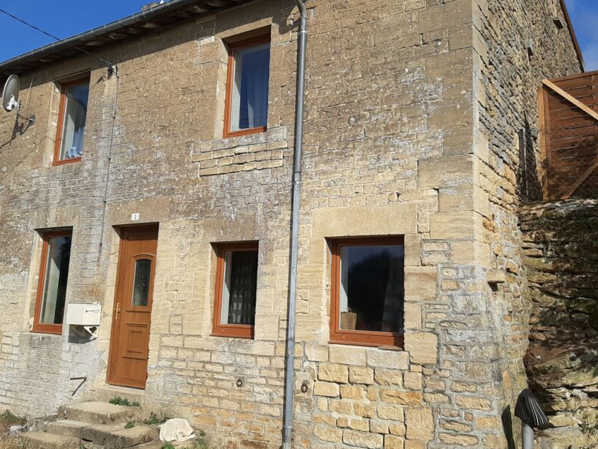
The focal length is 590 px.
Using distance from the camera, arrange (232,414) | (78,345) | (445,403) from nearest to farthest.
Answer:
(445,403) < (232,414) < (78,345)

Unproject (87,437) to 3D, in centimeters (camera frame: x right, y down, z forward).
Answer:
(-229, 229, 641)

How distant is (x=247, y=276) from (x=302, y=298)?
3.19ft

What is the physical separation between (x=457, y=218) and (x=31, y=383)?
20.4 ft

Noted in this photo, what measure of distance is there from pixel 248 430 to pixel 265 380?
0.55m

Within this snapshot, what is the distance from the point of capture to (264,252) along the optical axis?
20.8 feet

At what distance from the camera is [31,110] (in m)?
9.12

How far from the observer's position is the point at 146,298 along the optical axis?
7.51 m

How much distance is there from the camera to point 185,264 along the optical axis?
6913 millimetres

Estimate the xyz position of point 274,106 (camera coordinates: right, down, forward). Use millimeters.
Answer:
(-274, -1337, 6586)

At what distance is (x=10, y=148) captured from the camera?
933 centimetres

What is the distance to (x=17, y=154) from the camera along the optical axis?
915 centimetres

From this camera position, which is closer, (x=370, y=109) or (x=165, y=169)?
(x=370, y=109)

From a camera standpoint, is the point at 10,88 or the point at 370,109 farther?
the point at 10,88

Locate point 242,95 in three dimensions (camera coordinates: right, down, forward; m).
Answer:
(-0.71, -1.61, 7.28)

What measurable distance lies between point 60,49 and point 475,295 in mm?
6871

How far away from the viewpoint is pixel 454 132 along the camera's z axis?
541cm

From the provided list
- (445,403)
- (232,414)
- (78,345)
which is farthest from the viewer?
(78,345)

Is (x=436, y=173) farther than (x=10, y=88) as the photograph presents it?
No

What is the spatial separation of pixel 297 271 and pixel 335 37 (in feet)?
8.35

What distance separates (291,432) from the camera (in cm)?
584

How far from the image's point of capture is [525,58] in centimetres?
732

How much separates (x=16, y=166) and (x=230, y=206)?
14.5ft
